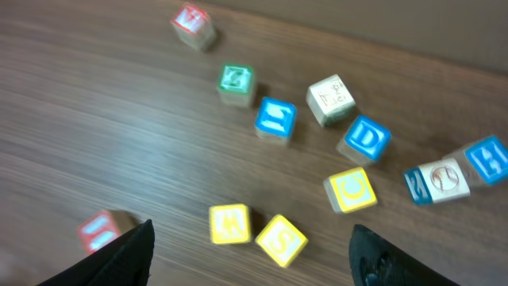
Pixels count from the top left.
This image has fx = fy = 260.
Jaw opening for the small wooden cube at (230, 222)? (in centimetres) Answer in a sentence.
To fit around the small wooden cube at (230, 222), the fingers should spread 3.2 centimeters.
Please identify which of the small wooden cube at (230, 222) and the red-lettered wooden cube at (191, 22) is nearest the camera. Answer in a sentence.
In the comparison between the small wooden cube at (230, 222) and the red-lettered wooden cube at (191, 22), the closer to the camera is the small wooden cube.
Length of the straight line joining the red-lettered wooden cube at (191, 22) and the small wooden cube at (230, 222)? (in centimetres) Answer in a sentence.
The distance of the red-lettered wooden cube at (191, 22) from the small wooden cube at (230, 222) is about 20.7 centimeters.
